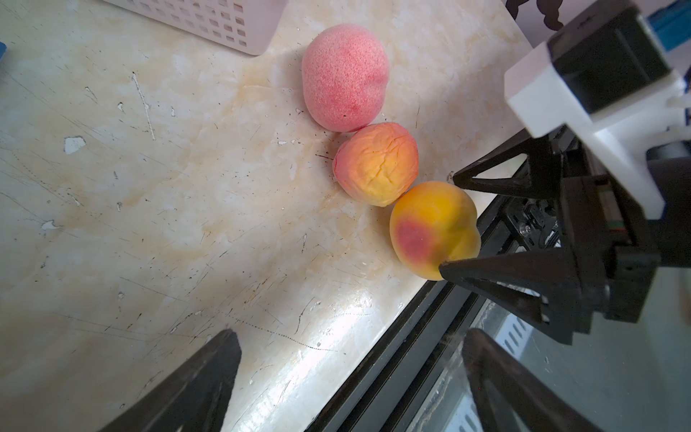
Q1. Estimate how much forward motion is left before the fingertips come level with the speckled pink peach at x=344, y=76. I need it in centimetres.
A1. Around 14.9 centimetres to go.

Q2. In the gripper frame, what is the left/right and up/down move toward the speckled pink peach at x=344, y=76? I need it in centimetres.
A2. It's 0.3 centimetres to the left and 8.8 centimetres up in the gripper's frame.

